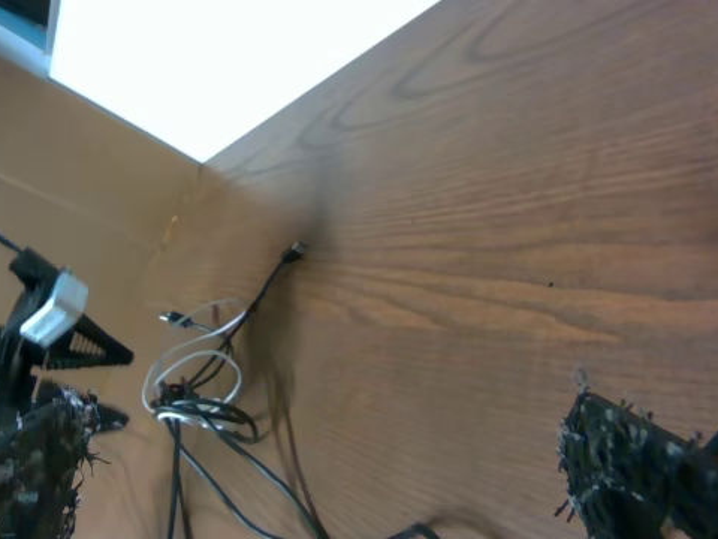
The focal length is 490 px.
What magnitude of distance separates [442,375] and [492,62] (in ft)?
0.819

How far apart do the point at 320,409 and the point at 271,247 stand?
25.1 cm

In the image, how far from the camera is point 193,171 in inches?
42.43

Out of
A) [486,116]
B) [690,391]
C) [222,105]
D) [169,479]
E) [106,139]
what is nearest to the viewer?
[690,391]

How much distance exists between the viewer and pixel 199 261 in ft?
2.530

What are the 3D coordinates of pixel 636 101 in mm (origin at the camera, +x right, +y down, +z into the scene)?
(148, -91, 274)

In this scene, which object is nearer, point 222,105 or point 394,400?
point 394,400

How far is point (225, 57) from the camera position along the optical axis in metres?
0.700

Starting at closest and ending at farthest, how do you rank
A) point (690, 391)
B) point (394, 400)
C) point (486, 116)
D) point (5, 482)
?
point (5, 482), point (690, 391), point (394, 400), point (486, 116)

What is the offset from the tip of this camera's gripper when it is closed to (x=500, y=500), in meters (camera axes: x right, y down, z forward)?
(0.076, 0.075, 0.142)

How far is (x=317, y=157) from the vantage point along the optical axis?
1.899ft

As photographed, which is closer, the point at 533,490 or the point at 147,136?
the point at 533,490

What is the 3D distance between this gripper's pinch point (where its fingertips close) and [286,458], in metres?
0.308

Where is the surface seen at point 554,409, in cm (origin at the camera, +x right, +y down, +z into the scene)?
(9.0, 6.5, 23.6)

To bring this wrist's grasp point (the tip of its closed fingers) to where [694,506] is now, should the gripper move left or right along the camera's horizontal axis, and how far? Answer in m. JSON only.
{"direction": "right", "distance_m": 0.052}

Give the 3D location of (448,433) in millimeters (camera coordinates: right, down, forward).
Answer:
(48, 90, 274)

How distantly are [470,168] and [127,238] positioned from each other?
851mm

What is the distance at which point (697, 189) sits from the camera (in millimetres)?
230

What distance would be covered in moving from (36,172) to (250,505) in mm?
835

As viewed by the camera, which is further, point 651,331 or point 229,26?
point 229,26

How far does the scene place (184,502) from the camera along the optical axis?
18.62 inches

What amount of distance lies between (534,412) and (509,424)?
0.048ft

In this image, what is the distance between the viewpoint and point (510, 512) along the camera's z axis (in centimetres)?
23.0

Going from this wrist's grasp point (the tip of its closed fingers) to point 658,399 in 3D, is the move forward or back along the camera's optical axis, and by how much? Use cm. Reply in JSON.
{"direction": "forward", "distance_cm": 11.2}

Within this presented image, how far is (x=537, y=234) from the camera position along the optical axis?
28.6 cm

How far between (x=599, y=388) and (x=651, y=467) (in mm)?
167

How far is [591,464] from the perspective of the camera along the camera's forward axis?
83mm
